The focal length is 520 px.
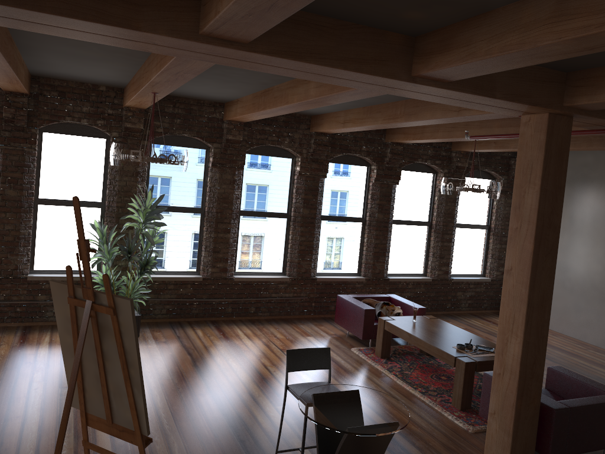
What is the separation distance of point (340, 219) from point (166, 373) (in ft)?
14.0

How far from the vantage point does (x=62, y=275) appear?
7.39m

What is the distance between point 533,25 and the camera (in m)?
2.64

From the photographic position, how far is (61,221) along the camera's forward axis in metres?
7.42

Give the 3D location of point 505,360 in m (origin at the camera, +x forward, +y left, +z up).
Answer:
(4.55, -1.76, -1.37)

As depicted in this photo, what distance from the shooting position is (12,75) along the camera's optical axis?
5.30 meters

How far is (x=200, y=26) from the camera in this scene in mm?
2951

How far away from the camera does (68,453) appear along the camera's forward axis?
4186 millimetres

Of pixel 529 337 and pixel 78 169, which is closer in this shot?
pixel 529 337

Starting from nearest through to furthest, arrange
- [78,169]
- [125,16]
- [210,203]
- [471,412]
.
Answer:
1. [125,16]
2. [471,412]
3. [78,169]
4. [210,203]

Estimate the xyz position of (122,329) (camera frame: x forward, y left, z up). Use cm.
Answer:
(317, 109, -77)

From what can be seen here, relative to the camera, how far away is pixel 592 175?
905cm

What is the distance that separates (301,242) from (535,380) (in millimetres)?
4811

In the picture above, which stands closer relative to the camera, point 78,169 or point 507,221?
point 78,169

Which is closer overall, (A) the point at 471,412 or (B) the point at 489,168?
(A) the point at 471,412

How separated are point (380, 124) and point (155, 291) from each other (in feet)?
13.6

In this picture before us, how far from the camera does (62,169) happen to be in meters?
7.40

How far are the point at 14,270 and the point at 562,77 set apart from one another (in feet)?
22.7

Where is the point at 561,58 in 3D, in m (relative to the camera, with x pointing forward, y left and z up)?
(2.79, -1.38, 0.77)

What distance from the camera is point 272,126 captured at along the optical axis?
8.36 m

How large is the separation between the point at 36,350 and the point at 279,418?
3.22 metres

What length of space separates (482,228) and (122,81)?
7.35m

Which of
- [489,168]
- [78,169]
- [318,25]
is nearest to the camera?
[318,25]
